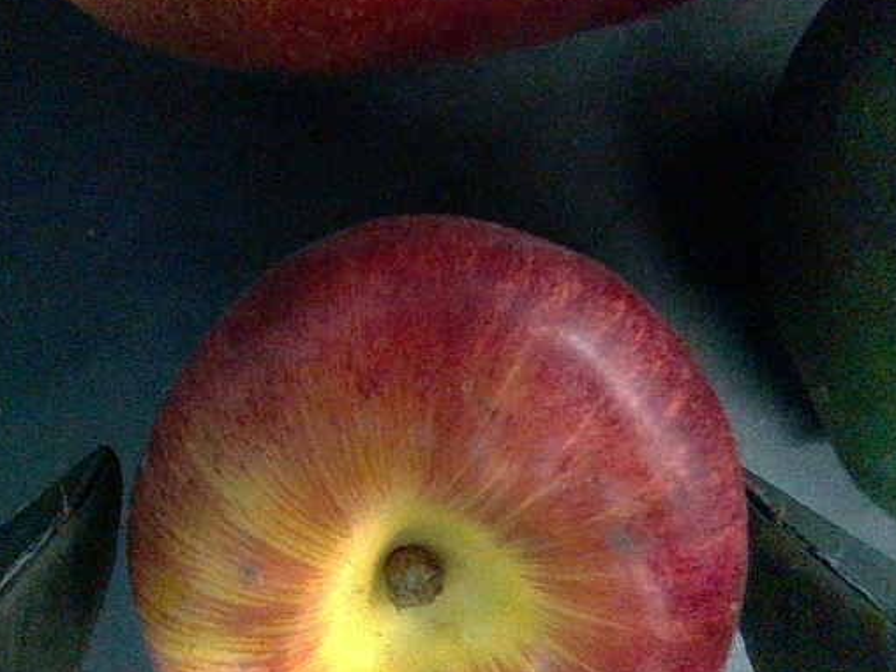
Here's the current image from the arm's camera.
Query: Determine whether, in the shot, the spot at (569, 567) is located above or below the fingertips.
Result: below
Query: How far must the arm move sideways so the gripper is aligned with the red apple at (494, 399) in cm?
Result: 0.6 right
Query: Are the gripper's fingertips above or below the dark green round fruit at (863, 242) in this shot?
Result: below
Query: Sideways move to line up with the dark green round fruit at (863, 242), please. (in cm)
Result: 5.5 right
